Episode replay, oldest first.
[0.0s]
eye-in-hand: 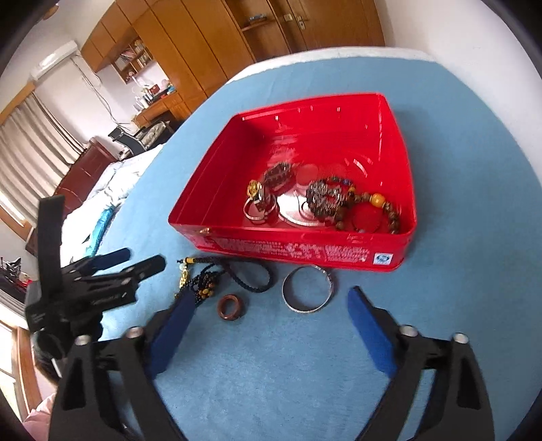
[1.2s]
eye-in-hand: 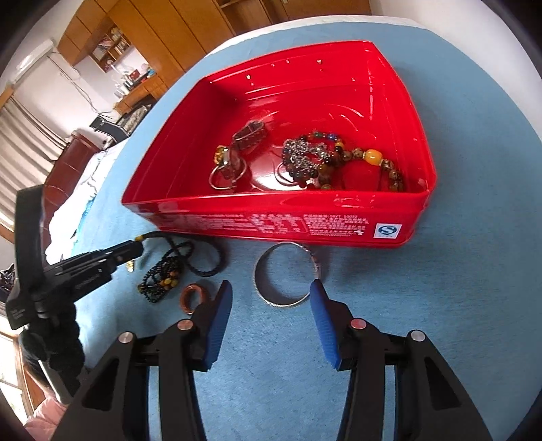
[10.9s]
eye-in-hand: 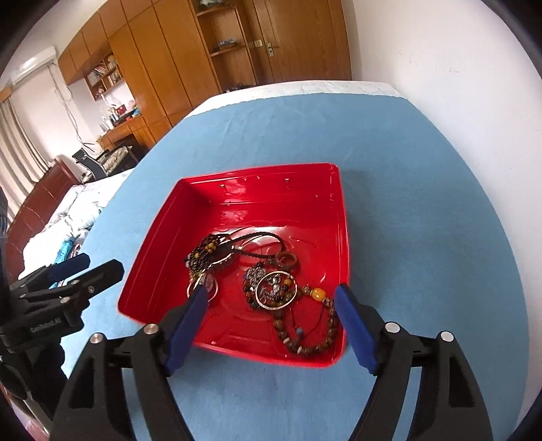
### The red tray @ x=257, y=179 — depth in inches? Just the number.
10.8

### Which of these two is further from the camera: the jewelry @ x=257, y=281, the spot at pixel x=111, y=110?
spot at pixel x=111, y=110

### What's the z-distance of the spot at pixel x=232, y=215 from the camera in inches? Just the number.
12.0

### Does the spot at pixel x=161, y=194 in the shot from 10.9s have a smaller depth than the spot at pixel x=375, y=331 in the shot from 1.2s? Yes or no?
No

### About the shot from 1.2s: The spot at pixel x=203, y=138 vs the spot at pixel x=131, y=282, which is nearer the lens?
spot at pixel x=131, y=282

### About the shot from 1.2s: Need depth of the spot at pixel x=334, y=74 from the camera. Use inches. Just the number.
7.5

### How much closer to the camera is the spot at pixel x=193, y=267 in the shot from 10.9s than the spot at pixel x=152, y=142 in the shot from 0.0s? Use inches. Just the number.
62.1

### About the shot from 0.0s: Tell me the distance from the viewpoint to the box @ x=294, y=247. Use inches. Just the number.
6.5

